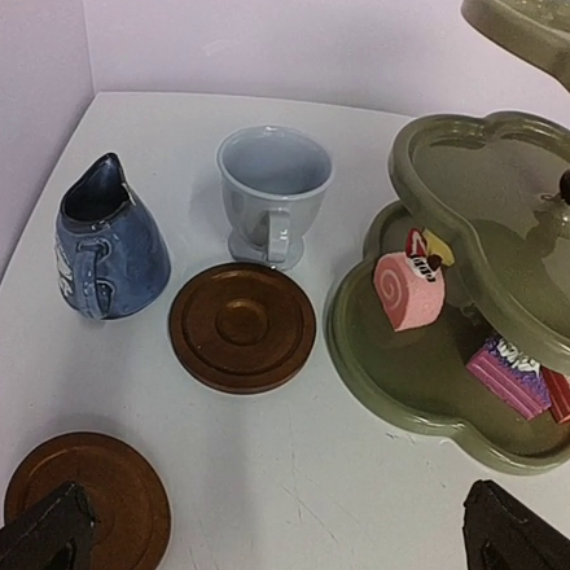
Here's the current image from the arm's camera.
If the goal is clearance from the brown saucer at (244, 325), is the correct sideways move for the gripper right or left?
=> right
If the gripper wants to steer clear of the pink roll cake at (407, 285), which way should it move laterally?
=> left
